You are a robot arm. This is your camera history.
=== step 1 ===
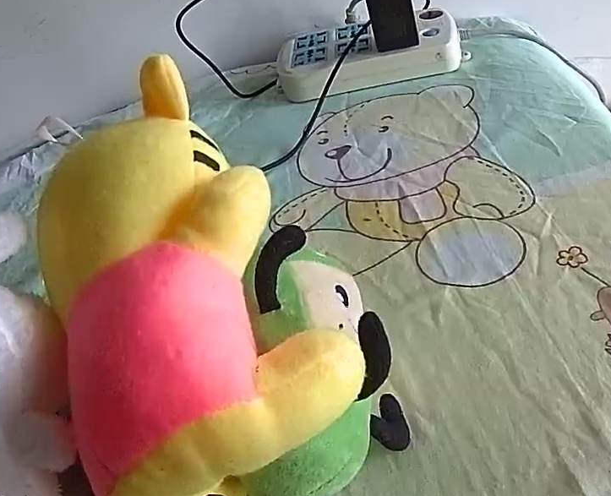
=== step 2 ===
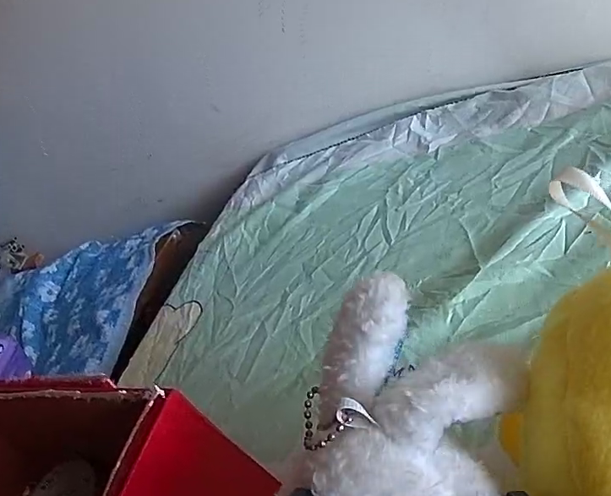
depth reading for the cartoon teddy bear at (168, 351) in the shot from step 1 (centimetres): 19.3
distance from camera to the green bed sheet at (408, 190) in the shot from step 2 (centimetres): 49.3
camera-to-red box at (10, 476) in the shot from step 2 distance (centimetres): 42.9
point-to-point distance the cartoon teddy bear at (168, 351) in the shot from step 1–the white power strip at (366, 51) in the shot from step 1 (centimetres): 41.0
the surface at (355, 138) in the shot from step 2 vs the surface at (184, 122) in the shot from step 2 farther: surface at (184, 122) in the shot from step 2
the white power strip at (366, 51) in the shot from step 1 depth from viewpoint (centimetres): 53.7
